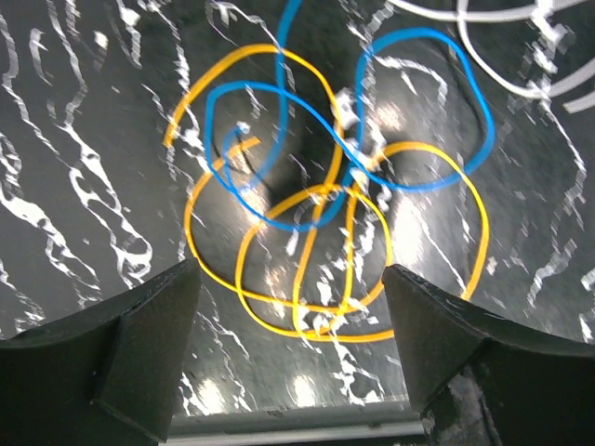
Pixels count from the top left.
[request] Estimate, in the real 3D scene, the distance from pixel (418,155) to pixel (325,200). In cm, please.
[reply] Best guess: 5.6 cm.
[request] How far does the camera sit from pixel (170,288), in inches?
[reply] I'd say 4.3 in.
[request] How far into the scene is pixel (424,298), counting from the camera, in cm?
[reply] 10.8 cm or so.
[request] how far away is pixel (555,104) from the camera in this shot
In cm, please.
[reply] Close to 18.1 cm.
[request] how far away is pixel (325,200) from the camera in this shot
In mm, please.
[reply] 209 mm or so.
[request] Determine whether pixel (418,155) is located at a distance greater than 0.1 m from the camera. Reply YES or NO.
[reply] YES
